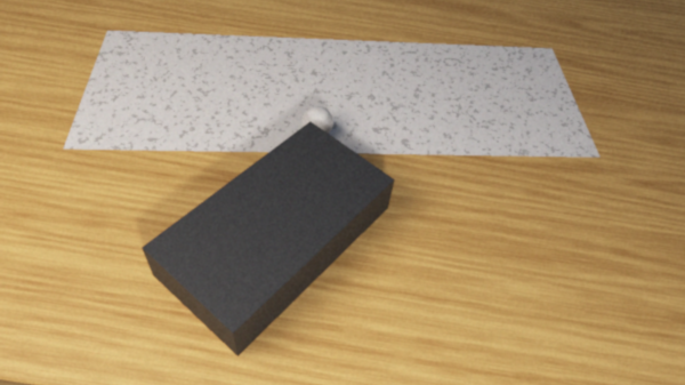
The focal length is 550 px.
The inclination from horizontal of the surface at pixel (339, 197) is 0 deg.
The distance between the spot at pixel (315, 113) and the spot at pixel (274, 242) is 20.2 centimeters.
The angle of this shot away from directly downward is 37 deg.
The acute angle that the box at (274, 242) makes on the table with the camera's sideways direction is 49 deg.
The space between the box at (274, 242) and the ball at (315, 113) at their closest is 1.6 centimeters.
